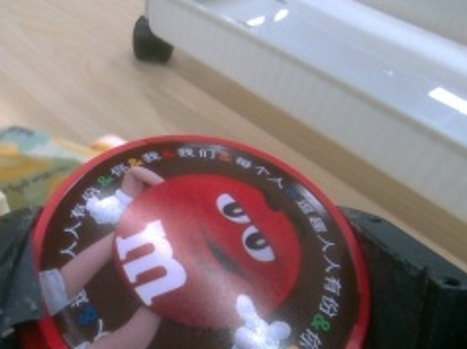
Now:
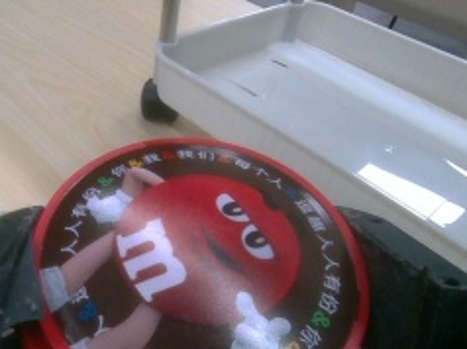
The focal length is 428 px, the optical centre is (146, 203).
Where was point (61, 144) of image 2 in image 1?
[53, 83]
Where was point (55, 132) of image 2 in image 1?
[46, 72]
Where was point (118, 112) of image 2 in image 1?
[110, 53]
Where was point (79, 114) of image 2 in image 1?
[70, 55]
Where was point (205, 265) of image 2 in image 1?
moved
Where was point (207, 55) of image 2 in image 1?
out of view
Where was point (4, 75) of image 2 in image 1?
out of view
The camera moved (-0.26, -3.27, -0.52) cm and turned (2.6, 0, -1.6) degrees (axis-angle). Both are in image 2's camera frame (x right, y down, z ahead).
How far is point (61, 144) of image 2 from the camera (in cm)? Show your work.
Match in image 1: (53, 83)
Lens distortion: small
Corrected for the turn = (53, 83) rotated by (-2.6, 0, 1.6) degrees = (57, 101)
Disparity in y = 101 - 144 = -43 px
Pixels from centre = 101 - 203 = -102 px
Depth = (focal length * move down - pixels from centre * move ahead) / disparity = (428 * (-3.27) - (-102) * (-0.52)) / (-43) = (-1399.56 - 53.04) / (-43) = -1452.6 / (-43) = 33.8 cm
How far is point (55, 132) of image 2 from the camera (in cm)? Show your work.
Match in image 1: (46, 72)
Lens distortion: small
Corrected for the turn = (46, 72) rotated by (-2.6, 0, 1.6) degrees = (51, 90)
Disparity in y = 90 - 132 = -42 px
Pixels from centre = 90 - 203 = -113 px
Depth = (focal length * move down - pixels from centre * move ahead) / disparity = (428 * (-3.27) - (-113) * (-0.52)) / (-42) = (-1399.56 - 58.76) / (-42) = -1458.32 / (-42) = 34.7 cm
